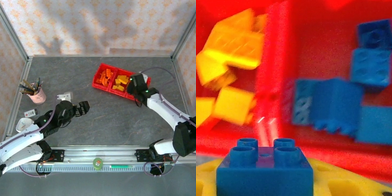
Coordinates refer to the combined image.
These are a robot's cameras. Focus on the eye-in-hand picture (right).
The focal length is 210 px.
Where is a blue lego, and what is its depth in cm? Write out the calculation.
Pixel: (264, 177)
Edge pixels: (216, 179), (313, 179)
Size in pixels = 313 - 216 = 97 px
Actual size ≈ 3.2 cm
Depth = focal length × actual size / size in pixels = 210 × 3.2 / 97 = 6.9 cm
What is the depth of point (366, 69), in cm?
18.4
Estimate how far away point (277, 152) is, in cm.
7.5
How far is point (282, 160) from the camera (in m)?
0.073
